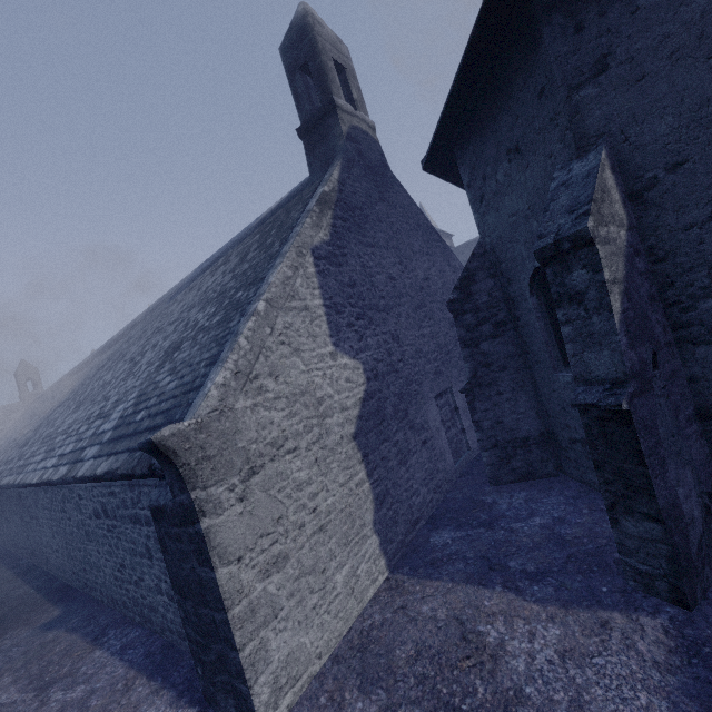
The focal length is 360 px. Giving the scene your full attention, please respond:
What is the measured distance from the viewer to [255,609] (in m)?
3.83

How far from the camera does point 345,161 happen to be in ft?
27.1

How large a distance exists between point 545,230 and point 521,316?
3.00 meters

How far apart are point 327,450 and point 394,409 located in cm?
220

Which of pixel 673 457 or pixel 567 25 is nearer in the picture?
pixel 673 457

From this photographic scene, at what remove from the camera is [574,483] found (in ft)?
22.3

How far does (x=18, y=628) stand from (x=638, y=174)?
13.9 m

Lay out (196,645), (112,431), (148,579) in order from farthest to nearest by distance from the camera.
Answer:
(112,431) > (148,579) > (196,645)

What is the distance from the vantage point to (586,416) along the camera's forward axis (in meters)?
4.16

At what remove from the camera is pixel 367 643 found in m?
4.46

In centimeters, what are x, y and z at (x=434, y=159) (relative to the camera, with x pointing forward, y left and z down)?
(796, -175, -439)

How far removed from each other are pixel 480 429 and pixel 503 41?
669 centimetres

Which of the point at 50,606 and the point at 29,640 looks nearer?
the point at 29,640

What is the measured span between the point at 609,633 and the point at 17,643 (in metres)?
10.4

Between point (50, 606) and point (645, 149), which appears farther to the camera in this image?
point (50, 606)

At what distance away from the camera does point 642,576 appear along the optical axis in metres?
3.98

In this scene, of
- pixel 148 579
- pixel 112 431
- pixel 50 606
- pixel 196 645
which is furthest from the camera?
pixel 50 606

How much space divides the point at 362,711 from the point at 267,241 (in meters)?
8.27

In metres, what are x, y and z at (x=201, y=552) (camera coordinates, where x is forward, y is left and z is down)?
(3.71, 1.61, 2.05)

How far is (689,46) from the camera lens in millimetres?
3787

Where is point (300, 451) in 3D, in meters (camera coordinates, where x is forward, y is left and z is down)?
(4.89, 0.76, 1.31)

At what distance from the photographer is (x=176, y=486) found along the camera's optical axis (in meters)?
3.75

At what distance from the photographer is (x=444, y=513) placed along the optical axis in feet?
23.5
